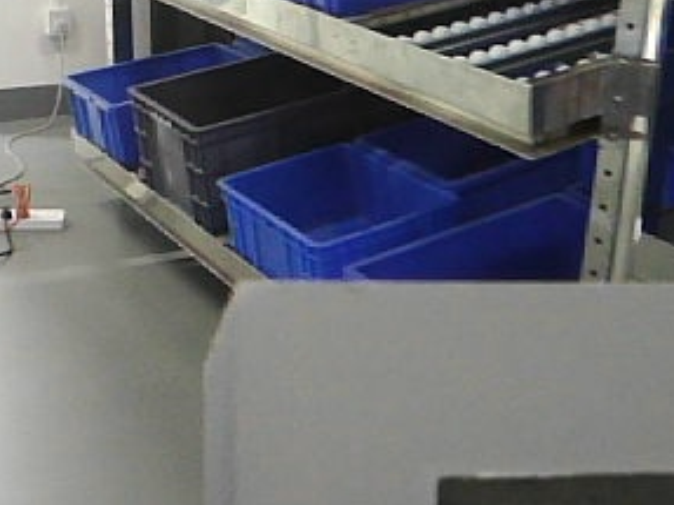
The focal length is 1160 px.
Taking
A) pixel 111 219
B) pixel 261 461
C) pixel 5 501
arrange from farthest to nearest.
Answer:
pixel 111 219 > pixel 5 501 > pixel 261 461

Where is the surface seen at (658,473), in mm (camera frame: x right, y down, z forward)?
(31, 21, 111)

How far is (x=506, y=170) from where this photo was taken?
2.239 meters

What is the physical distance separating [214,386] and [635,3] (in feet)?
4.796

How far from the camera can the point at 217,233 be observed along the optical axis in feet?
8.146

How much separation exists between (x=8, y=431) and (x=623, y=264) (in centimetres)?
118.6

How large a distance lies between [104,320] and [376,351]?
251.8 centimetres

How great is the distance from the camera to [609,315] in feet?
0.377

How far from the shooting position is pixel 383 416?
11.2cm

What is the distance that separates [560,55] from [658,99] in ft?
0.924

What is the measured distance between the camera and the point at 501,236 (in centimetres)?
206.1

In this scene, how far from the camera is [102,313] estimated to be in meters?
2.607

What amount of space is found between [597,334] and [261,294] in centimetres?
3.4

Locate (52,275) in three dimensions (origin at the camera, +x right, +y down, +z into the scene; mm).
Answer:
(-686, 59, 2797)

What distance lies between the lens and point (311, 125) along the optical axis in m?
2.483

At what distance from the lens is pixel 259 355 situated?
10.7 cm

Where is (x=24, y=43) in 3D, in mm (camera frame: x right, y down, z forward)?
(-1049, -700, 3939)

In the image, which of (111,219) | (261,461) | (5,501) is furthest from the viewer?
(111,219)

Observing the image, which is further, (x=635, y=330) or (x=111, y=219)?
(x=111, y=219)

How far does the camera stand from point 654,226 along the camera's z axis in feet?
5.159

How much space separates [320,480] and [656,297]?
0.126 feet

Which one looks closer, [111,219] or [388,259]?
[388,259]

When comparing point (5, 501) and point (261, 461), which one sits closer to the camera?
point (261, 461)
